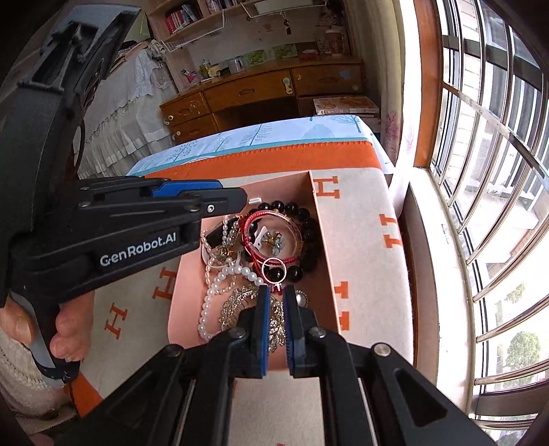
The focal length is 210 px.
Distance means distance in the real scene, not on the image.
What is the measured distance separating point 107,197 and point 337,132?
37.0 centimetres

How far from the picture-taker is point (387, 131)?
531 millimetres

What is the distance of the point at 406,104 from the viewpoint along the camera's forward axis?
40.5 cm

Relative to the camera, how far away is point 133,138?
1.111 m

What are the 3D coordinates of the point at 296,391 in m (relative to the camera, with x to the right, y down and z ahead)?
(0.017, 0.121, 0.132)

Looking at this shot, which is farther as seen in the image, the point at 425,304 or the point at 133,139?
the point at 133,139

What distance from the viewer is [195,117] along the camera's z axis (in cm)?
105.4

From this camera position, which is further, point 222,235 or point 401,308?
point 222,235

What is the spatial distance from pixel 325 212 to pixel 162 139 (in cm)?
142.7

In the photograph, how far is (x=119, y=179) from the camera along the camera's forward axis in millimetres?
112

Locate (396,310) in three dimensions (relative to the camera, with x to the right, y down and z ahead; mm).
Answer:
(103, 63, 149)

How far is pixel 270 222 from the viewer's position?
220 millimetres

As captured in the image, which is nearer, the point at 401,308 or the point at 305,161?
the point at 401,308

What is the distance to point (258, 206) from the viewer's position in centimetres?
22.7

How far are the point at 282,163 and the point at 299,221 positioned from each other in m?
0.133

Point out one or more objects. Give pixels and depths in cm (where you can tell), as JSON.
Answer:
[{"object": "red bangle", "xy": [256, 220]}, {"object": "gold leaf comb", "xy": [237, 305]}, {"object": "black bead bracelet", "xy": [292, 208]}, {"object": "thin silver ring", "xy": [263, 269]}, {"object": "pearl necklace", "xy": [206, 302]}, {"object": "open pink box", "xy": [187, 295], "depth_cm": 17.5}]

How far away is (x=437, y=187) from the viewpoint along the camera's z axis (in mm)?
630

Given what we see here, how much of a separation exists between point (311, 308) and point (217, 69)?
1.611 meters
